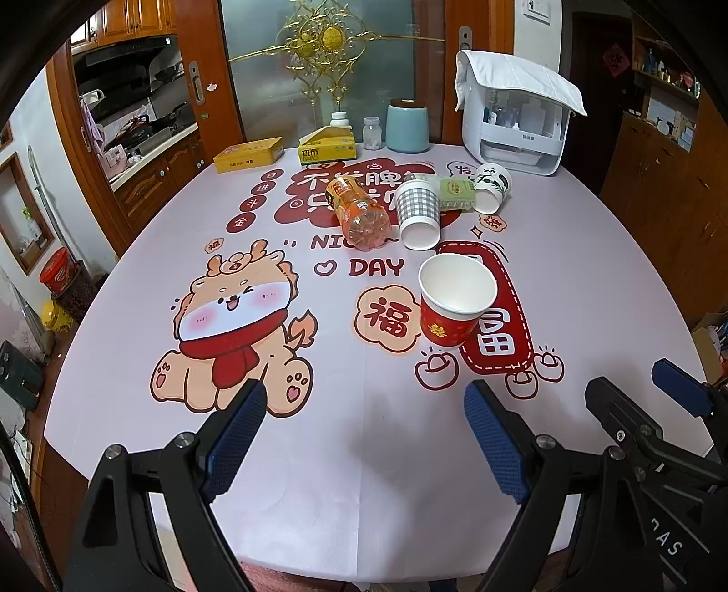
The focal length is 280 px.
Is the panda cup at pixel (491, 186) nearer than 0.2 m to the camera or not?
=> no
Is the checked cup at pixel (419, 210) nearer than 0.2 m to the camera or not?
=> no
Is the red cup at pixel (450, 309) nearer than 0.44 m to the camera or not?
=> yes
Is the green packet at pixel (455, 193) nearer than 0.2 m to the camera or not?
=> no
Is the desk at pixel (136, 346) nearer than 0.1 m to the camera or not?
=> no
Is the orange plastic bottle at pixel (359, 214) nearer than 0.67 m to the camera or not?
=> yes
